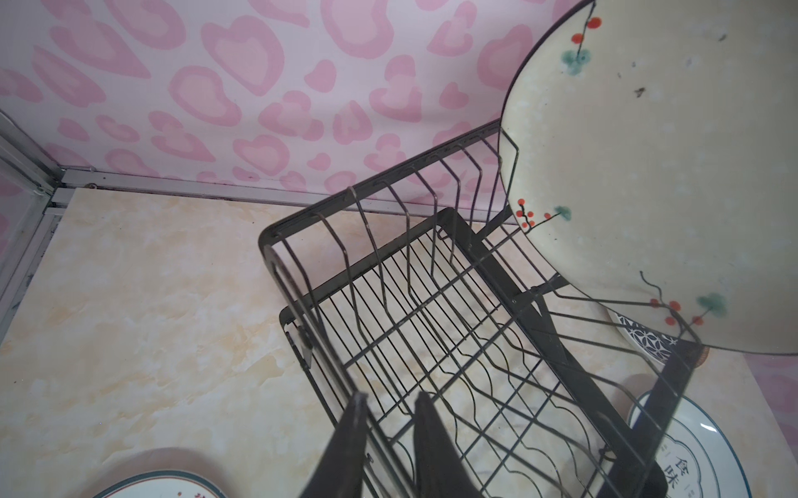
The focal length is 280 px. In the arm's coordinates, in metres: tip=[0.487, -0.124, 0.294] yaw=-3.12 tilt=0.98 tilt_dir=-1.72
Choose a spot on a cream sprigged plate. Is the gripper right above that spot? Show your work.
Cream sprigged plate: pixel (626, 173)
Going straight down, the gripper lands at: (330, 405)
Gap right in the image ~ 0.151 m
Gap up in the image ~ 0.121 m
Image right, in the arm's axes = (cos(yaw), sin(yaw)) = (cos(-3.12), sin(-3.12)) = (-1.000, -0.022)
Image up, in the arm's axes = (-sin(yaw), cos(yaw)) = (0.022, -1.000)
Move = gap right * image right + gap up * image up = 0.151 * (-1.000, -0.022) + 0.121 * (0.022, -1.000) = (-0.148, -0.124) m
Target = tip + move = (0.487, -0.124) + (-0.148, -0.124) = (0.339, -0.248) m
Distance to move = sqrt((-0.148)**2 + (-0.124)**2) = 0.193 m
Lined up (within 0.02 m)? 0.193 >= 0.02, so no
